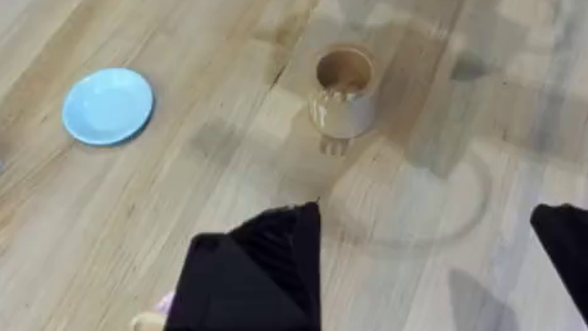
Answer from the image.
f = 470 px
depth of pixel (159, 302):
0.356 metres
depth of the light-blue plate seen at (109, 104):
0.436 metres
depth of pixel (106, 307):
0.357 metres
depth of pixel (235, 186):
0.394 metres
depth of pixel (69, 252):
0.379 metres
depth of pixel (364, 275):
0.352 metres
